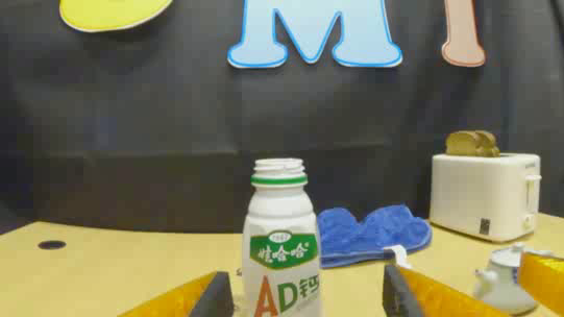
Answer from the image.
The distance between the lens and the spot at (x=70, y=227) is 57.2 cm.
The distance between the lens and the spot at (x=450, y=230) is 55.3 cm.
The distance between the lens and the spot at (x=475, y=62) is 61.9 cm.
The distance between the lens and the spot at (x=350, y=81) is 58.4 cm.
